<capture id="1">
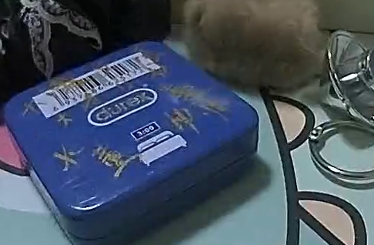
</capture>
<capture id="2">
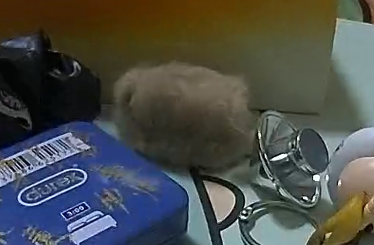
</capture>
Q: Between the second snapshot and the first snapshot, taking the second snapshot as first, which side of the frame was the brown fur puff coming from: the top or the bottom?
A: The bottom.
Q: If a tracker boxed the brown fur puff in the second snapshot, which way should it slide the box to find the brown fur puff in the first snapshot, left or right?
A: Right.
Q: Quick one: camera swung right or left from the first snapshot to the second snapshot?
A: Right.
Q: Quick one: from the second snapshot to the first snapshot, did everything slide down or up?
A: Up.
